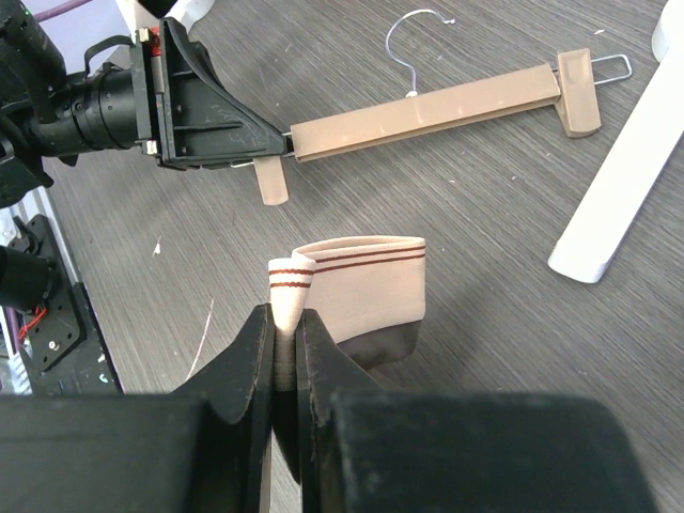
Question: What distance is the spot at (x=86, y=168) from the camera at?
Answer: That's 54.7 cm.

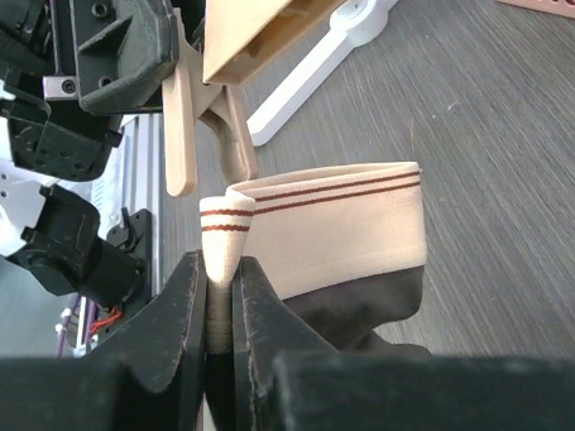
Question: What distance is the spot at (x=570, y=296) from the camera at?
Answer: That's 35.3 cm.

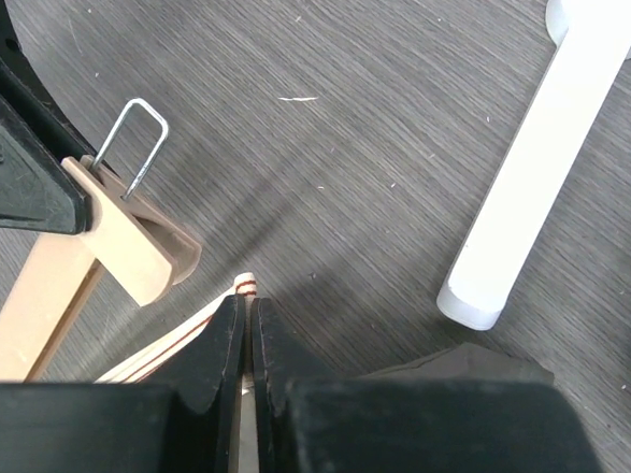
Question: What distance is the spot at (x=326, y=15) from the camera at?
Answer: That's 30.8 cm.

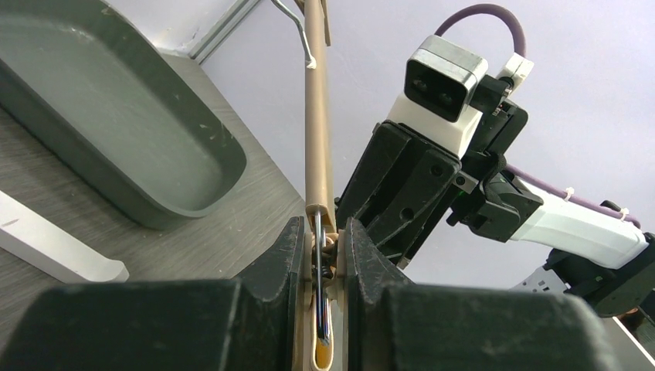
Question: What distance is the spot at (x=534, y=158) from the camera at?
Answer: That's 69.8 cm.

